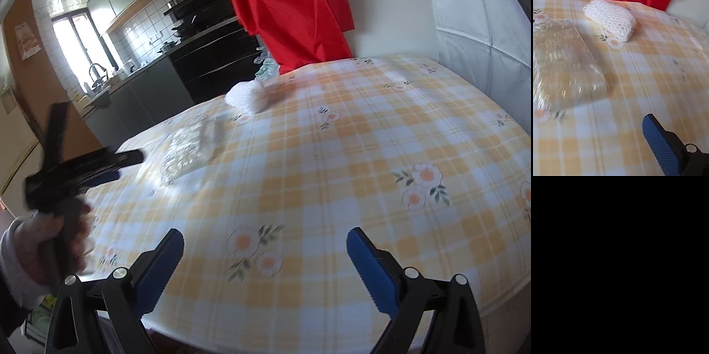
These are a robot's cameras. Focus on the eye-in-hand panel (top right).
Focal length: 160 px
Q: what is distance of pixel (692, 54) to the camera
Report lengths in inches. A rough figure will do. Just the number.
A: 17
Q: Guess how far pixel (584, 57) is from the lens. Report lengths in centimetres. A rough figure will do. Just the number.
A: 24
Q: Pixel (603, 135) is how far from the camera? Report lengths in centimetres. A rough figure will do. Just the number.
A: 21
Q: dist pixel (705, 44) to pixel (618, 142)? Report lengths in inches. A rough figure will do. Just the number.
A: 21
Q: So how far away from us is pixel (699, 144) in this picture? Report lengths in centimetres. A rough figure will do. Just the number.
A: 26
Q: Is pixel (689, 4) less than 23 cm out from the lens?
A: Nope
